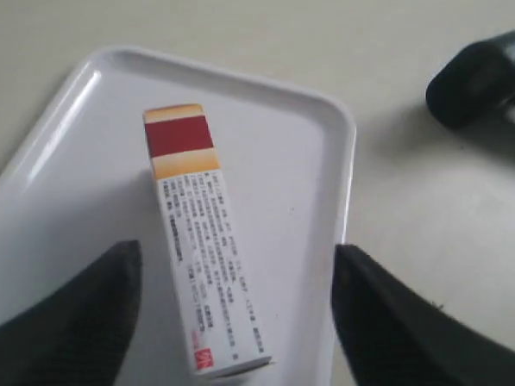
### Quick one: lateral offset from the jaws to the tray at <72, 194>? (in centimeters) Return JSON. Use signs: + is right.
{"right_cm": -9.9}

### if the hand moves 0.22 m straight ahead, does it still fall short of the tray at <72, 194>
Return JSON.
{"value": false}

